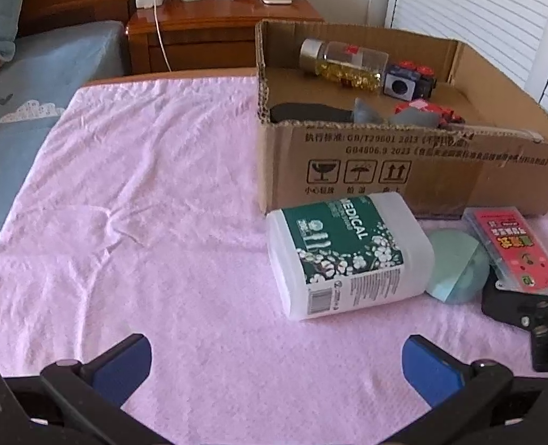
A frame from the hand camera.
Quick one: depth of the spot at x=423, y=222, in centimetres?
27.7 cm.
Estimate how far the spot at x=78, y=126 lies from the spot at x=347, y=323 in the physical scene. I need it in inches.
About 12.4 in.
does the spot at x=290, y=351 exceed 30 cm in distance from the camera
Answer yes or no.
No
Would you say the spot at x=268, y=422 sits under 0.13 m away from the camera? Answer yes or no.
No
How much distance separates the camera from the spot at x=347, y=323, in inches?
Around 8.5 in.
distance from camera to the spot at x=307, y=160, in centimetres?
I'd say 23.5 cm.
